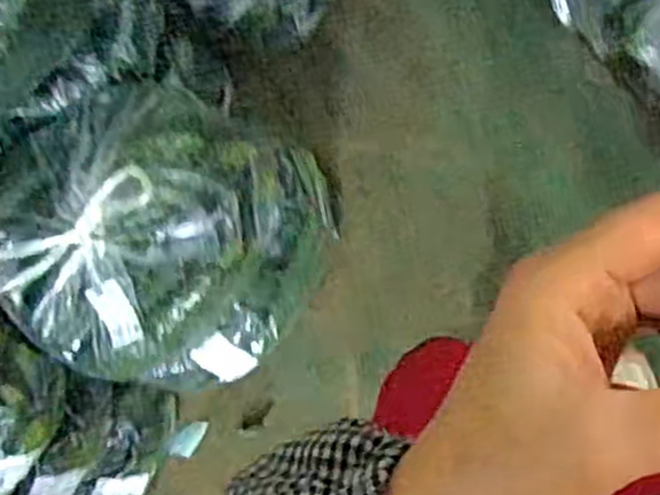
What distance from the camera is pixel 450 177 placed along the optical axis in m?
1.26

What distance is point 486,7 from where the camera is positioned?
3.956ft

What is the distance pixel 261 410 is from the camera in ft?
4.22

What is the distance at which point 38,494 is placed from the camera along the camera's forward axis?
1096mm

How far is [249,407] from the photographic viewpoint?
1280 millimetres

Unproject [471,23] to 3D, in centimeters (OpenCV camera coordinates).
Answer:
(21.4, -33.2, 121.7)

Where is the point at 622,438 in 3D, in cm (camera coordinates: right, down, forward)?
(7.2, 4.6, 19.6)

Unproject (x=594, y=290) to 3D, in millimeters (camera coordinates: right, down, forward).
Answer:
(67, 11, 203)

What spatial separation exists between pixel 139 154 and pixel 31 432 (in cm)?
36.9

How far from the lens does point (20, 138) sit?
99.9 cm

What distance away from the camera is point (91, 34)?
3.093ft

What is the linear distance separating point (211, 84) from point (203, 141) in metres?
0.34

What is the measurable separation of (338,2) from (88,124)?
0.49 metres

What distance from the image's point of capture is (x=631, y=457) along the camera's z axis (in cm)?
19.5

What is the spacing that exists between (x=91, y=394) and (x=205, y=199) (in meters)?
0.37

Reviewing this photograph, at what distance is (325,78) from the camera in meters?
1.29
